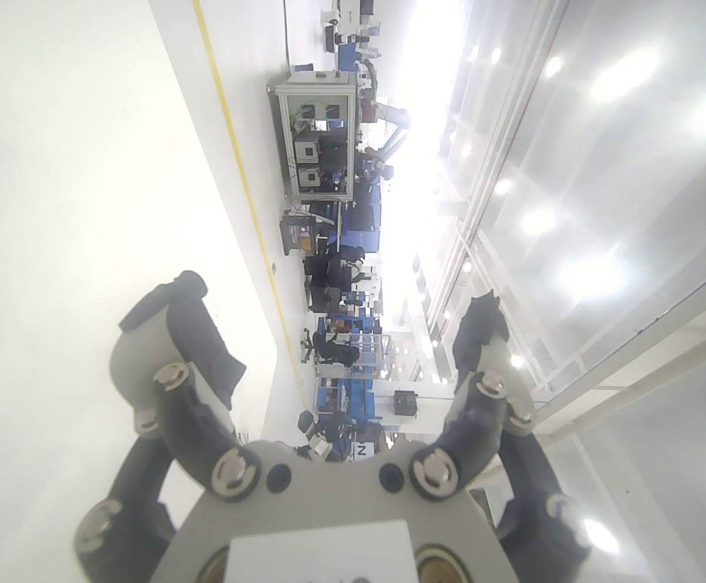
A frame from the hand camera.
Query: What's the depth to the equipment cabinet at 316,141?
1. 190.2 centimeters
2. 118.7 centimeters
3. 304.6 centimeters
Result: 3
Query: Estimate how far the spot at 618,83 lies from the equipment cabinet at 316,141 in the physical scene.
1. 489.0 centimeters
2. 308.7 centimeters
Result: 1
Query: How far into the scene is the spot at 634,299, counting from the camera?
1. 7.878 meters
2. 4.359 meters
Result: 2
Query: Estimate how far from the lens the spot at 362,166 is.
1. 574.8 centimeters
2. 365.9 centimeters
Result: 2
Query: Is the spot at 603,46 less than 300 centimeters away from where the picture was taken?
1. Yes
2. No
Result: 2
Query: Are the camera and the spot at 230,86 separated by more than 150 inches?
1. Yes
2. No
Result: 2
